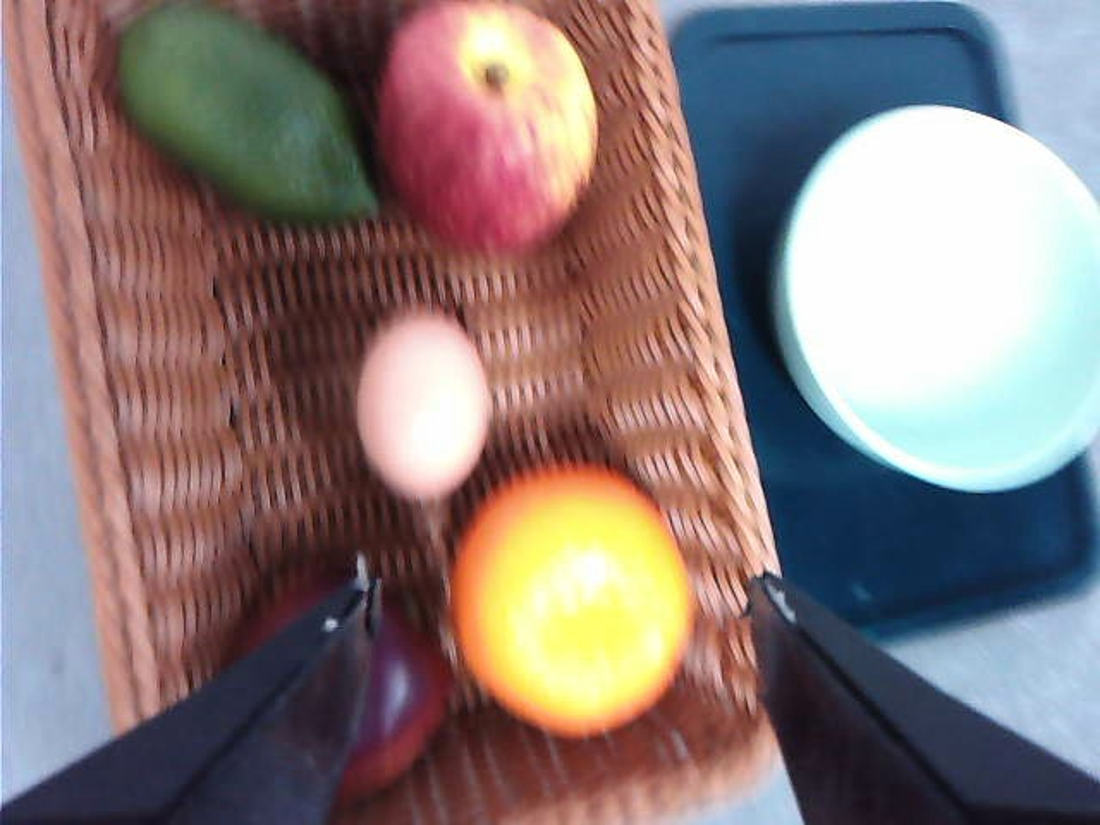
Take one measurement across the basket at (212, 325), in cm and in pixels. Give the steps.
Physical span ≈ 19.6 cm
Opposite edges: (73, 451), (730, 347)
Span in the image = √((730 − 73)² + (451 − 347)²) = 665 px
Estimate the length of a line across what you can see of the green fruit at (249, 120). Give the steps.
Physical span ≈ 4.6 cm
Opposite edges: (209, 178), (296, 54)
Span in the image = √((296 − 209)² + (178 − 54)²) = 151 px
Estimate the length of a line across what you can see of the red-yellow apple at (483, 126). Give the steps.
Physical span ≈ 6.7 cm
Opposite edges: (378, 126), (595, 126)
Span in the image = 595 − 378 = 217 px
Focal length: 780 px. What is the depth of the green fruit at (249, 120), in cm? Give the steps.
Distance from the camera = focal length × physical span / span in the image = 780 × 4.6 / 151 = 23.8 cm
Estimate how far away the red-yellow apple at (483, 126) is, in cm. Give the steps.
Distance from the camera = focal length × physical span / span in the image = 780 × 6.7 / 217 = 24.1 cm
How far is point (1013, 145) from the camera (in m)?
0.299
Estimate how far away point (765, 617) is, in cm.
11.8
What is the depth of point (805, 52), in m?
0.343
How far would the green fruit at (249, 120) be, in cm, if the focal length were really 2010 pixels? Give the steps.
Distance from the camera = focal length × physical span / span in the image = 2010 × 4.6 / 151 = 61.2 cm
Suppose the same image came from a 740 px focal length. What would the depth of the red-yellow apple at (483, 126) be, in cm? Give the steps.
Distance from the camera = focal length × physical span / span in the image = 740 × 6.7 / 217 = 22.8 cm
